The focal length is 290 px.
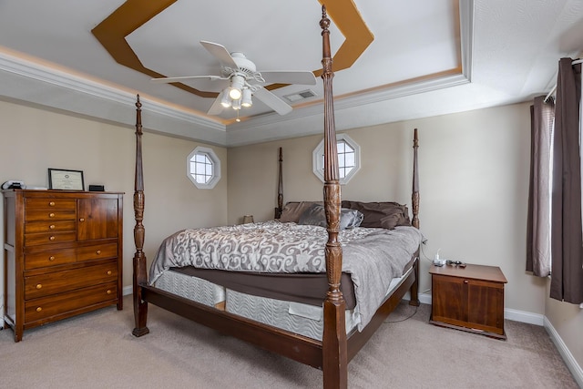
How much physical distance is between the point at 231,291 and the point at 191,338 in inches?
35.0

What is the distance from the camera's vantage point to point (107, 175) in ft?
12.3

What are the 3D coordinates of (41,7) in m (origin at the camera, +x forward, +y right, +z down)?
(1.98, -1.71, -1.28)

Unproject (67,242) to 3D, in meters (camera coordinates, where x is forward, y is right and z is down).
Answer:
(2.94, -2.27, 0.49)

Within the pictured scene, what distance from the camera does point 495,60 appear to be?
2.27 m

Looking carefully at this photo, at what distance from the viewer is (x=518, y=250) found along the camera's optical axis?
305 cm

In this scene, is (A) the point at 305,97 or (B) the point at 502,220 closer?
(B) the point at 502,220

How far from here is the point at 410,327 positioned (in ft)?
9.24

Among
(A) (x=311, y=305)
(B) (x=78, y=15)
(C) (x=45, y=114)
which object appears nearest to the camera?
(A) (x=311, y=305)

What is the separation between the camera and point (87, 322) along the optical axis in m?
2.97

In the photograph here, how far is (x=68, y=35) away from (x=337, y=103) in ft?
8.94

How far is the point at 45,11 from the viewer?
201cm

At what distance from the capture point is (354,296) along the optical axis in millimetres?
1646

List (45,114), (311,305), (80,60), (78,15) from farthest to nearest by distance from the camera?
(45,114) → (80,60) → (78,15) → (311,305)

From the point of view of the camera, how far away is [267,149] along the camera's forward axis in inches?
195

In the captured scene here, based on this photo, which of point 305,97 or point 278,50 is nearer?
point 278,50

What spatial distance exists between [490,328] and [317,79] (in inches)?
116

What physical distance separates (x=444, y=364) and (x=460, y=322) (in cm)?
71

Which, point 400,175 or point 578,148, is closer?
point 578,148

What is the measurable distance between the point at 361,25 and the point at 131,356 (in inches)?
123

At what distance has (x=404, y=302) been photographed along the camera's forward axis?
3498 mm

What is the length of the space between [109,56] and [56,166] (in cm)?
153

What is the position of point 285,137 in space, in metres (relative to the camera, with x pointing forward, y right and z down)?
(4.61, -0.09, -0.92)
